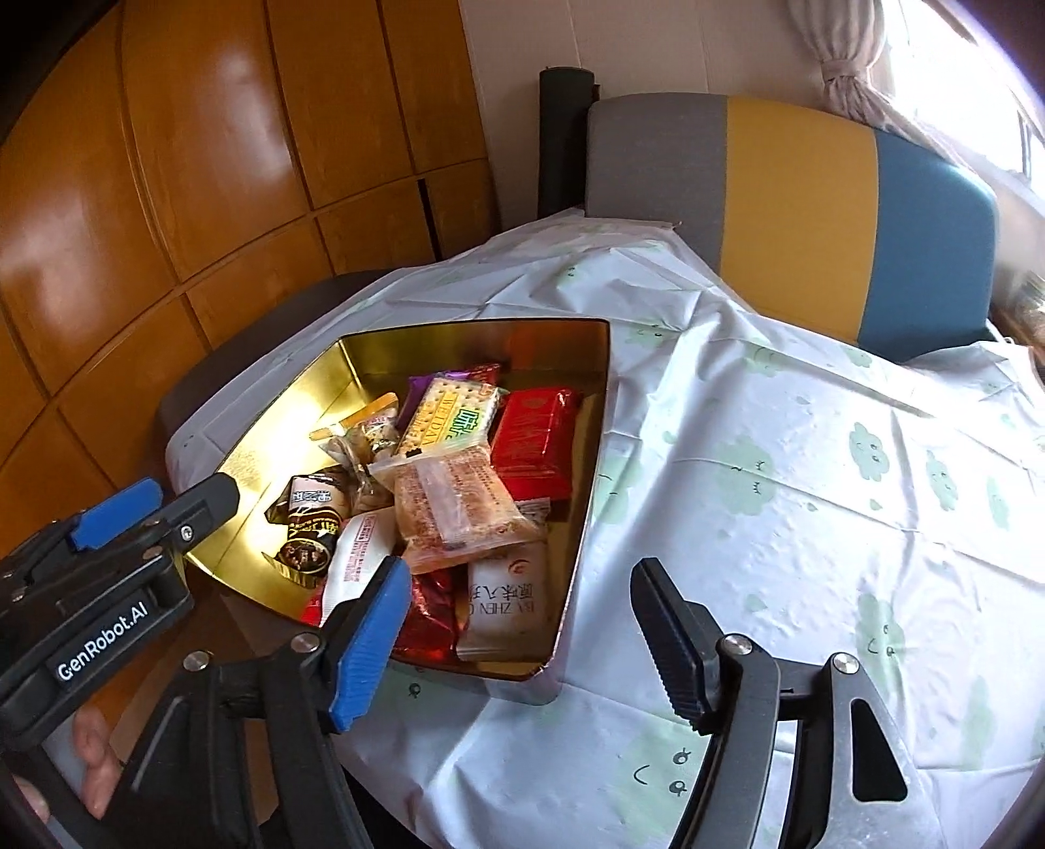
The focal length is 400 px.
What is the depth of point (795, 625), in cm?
16.3
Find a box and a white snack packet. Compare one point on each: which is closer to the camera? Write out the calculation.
Box: at (539, 352), depth ≈ 34.3 cm
White snack packet: at (506, 626), depth ≈ 17.8 cm
Compare the depths: 17.8 < 34.3
Answer: white snack packet
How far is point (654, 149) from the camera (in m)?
0.729
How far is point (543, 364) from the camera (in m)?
0.349
